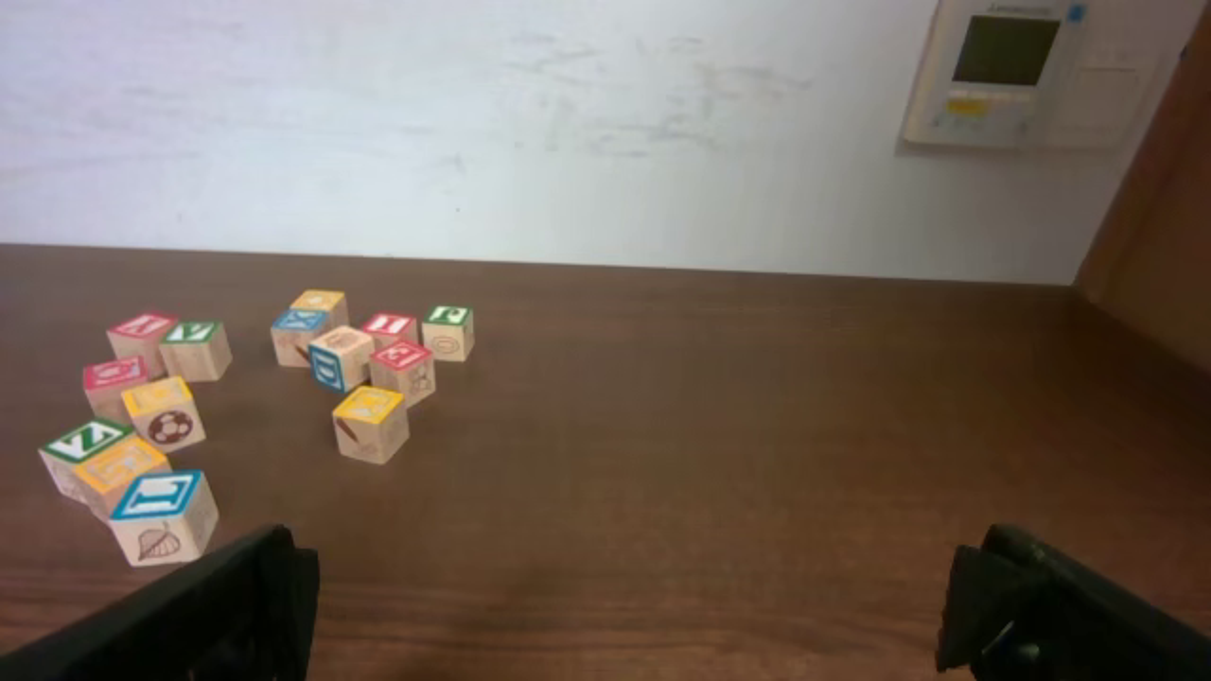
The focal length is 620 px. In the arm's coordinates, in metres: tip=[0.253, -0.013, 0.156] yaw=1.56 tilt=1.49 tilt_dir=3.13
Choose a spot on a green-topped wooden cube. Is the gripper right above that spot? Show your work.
Green-topped wooden cube: pixel (195, 341)
Spot straight below the gripper: below the picture
Error right in the picture ≈ -0.264 m
Error up in the picture ≈ 0.283 m
Picture right, in the arm's axes = (cos(yaw), sin(yaw)) = (cos(1.56), sin(1.56)) = (0.011, 1.000)
Picture up, in the arm's axes = (-sin(yaw), cos(yaw)) = (-1.000, 0.011)
Move = error right × picture right + error up × picture up = -0.264 × (0.011, 1.000) + 0.283 × (-1.000, 0.011) = (-0.286, -0.261) m
New position = tip + move = (0.253, -0.013) + (-0.286, -0.261) = (-0.033, -0.274) m
Distance to move = √((-0.286)² + (-0.261)²) = 0.387 m
Lined up (within 0.02 m)? 0.387 ≥ 0.02, so no
